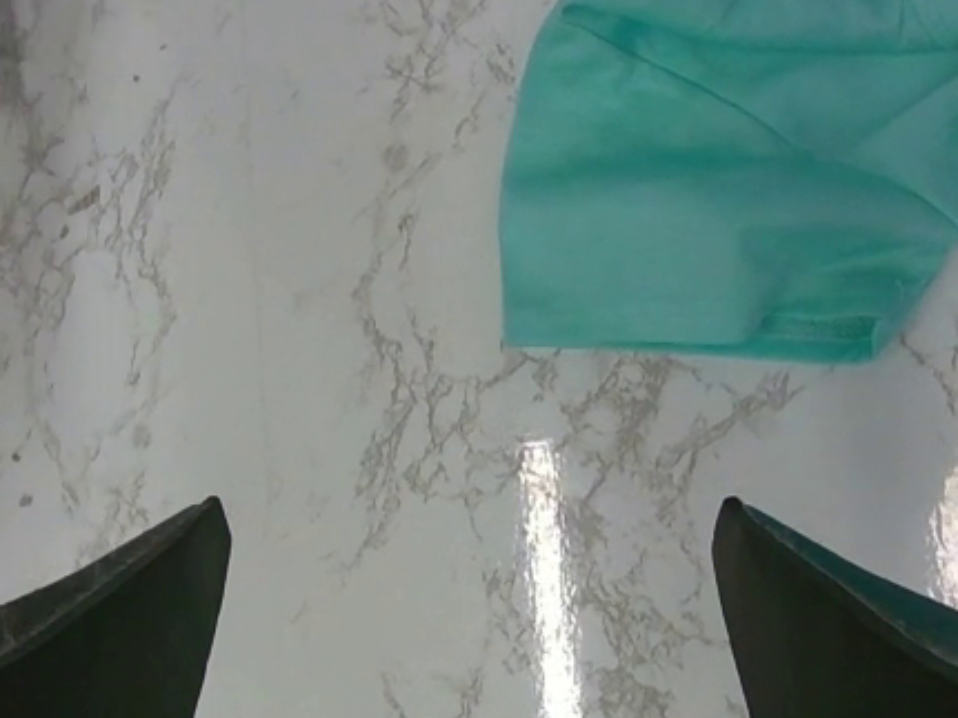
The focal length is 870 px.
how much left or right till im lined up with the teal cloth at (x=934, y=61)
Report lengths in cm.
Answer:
15.9 cm to the right
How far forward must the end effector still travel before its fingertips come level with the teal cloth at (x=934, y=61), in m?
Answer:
0.198 m
